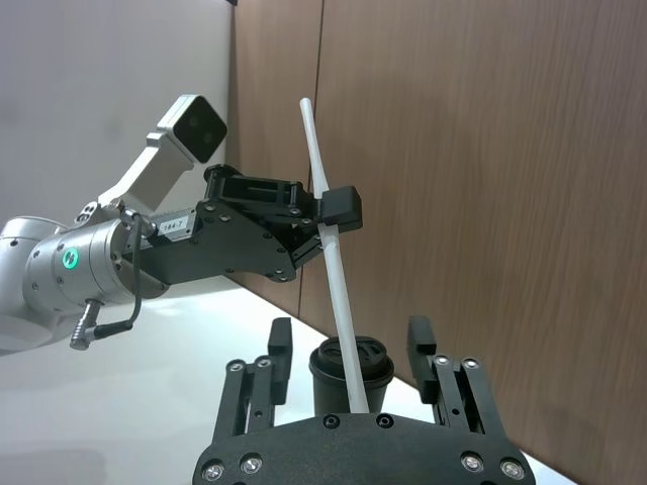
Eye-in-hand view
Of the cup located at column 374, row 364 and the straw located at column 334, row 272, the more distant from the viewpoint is the cup.
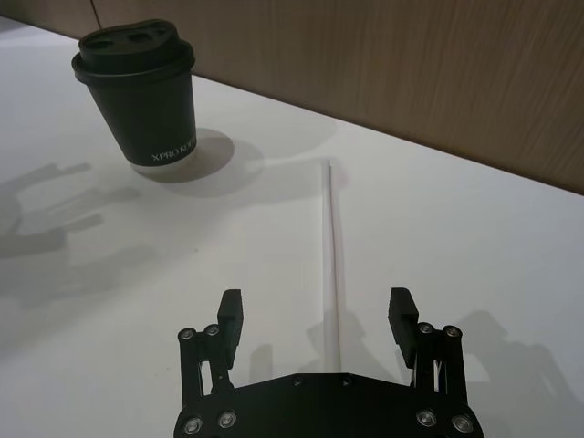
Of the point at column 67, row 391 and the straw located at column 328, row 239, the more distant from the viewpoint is the straw located at column 328, row 239.
